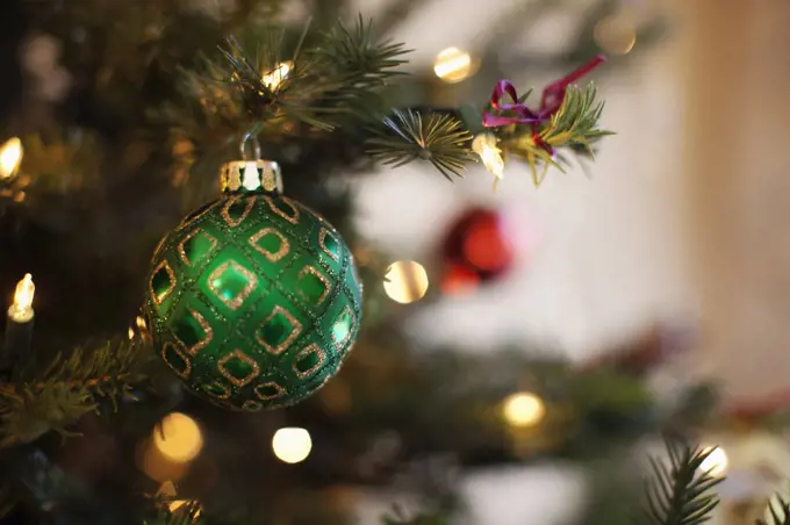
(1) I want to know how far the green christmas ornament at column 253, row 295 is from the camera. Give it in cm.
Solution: 31.2 cm
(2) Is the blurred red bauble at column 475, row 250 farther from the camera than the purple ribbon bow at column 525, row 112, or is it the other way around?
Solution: The blurred red bauble
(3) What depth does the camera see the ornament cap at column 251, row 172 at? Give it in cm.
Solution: 33.5 cm
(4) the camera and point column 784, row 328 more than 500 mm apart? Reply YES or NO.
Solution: YES
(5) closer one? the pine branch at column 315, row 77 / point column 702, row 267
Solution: The pine branch at column 315, row 77
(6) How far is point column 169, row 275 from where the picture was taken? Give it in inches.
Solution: 12.6 in
